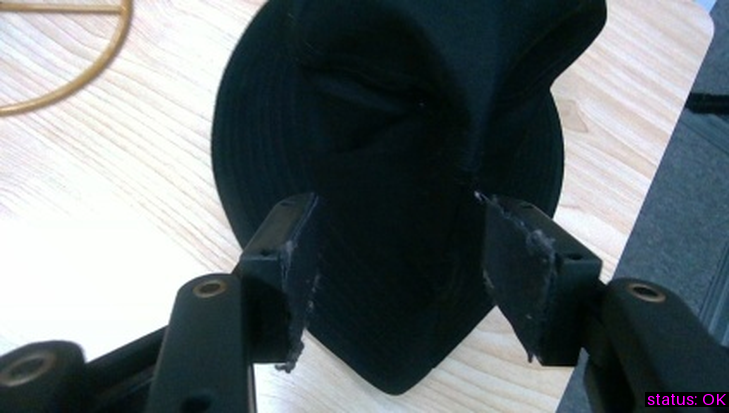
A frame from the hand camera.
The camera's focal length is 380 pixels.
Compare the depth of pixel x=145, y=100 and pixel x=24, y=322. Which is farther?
pixel x=145, y=100
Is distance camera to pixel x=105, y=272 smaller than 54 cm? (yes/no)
yes
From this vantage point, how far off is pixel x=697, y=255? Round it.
about 104 cm
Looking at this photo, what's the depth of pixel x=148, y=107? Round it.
about 25 cm
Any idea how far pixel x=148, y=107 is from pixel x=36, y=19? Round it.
about 10 cm
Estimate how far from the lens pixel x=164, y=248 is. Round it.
about 23 cm
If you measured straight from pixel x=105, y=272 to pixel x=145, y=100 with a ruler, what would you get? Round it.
about 11 cm
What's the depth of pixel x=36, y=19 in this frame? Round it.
about 25 cm
